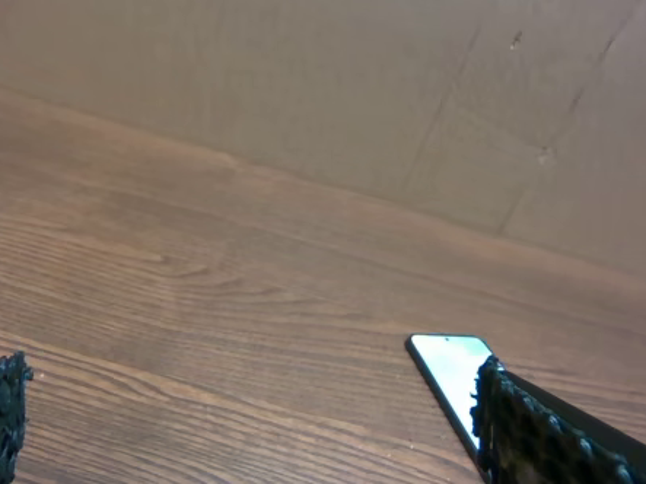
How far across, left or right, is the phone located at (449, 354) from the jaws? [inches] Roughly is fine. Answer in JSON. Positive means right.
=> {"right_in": 6}
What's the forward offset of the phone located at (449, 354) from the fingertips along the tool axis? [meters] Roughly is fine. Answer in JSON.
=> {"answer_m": 0.22}
